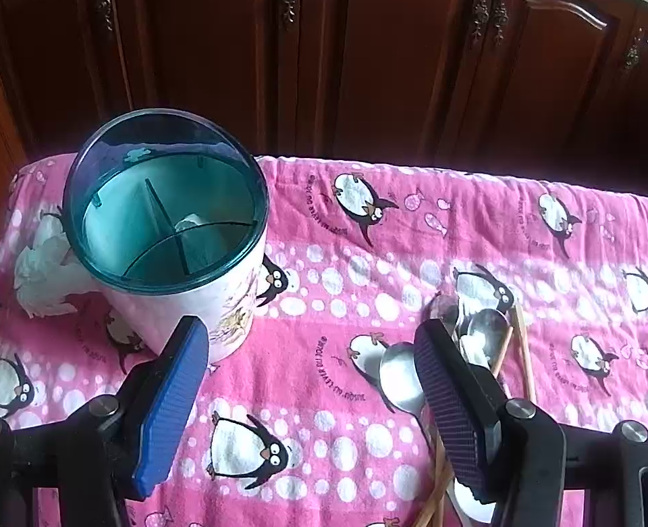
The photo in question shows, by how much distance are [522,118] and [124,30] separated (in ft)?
3.162

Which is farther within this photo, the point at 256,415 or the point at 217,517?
the point at 256,415

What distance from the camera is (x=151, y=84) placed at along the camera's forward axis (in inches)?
32.96

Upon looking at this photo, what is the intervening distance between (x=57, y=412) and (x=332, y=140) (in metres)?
0.870

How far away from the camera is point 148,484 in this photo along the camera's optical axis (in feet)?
0.222

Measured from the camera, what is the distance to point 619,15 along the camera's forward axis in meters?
0.665

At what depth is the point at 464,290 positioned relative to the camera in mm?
343

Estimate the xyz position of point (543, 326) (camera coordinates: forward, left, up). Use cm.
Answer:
(32.2, -18.9, -5.7)

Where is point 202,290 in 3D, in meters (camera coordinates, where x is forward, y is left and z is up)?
(0.205, 0.061, -0.014)

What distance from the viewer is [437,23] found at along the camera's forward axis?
74.4cm

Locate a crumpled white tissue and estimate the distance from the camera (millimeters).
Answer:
[46,273], 277 millimeters

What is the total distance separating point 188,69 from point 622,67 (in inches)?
42.03

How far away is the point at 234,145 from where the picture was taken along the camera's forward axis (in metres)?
0.247

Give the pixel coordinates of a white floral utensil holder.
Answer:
(187, 260)

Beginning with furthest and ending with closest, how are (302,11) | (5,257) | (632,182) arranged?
1. (632,182)
2. (302,11)
3. (5,257)

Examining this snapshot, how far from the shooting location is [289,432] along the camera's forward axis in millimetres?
260

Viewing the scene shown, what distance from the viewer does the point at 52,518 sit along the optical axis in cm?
19.1

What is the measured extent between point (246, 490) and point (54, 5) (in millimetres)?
983
